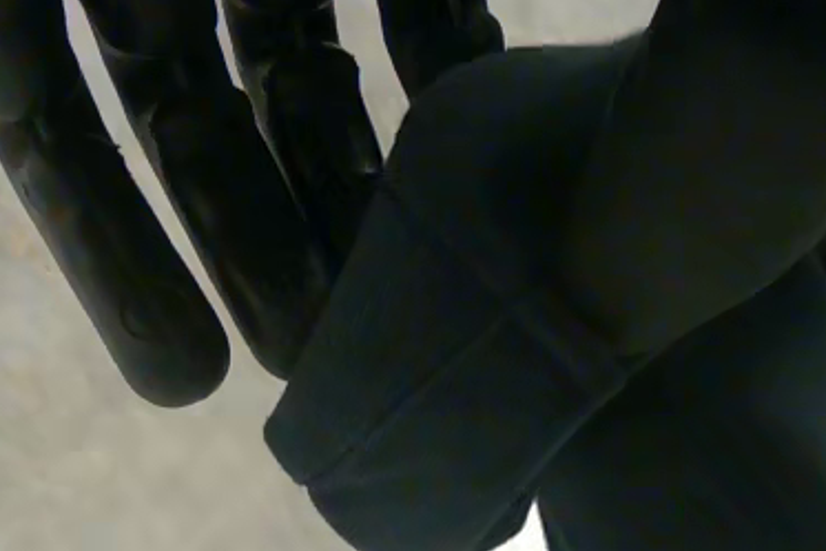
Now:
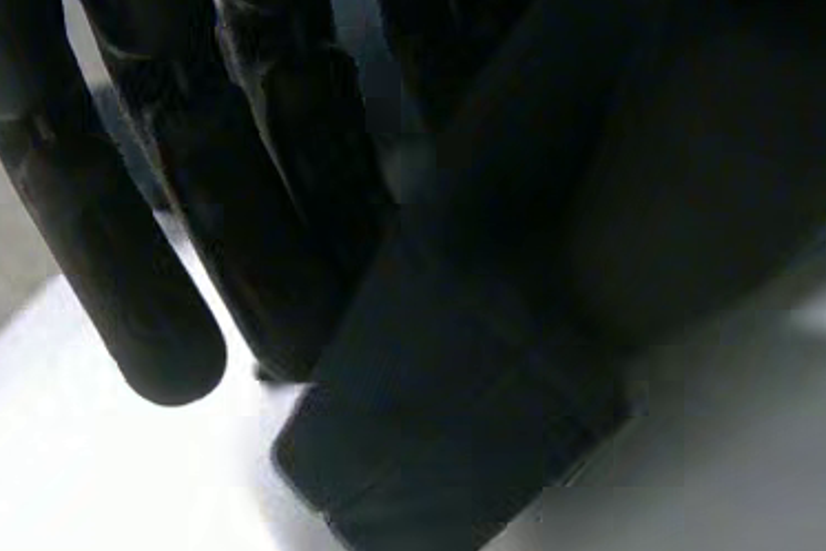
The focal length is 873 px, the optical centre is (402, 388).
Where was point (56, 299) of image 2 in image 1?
out of view
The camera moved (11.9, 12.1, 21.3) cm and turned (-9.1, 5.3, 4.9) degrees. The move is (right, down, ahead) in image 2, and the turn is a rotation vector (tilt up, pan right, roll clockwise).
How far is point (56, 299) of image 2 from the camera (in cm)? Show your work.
Match in image 1: out of view, so can't triangulate
Depth by eye ≈ 50.8 cm
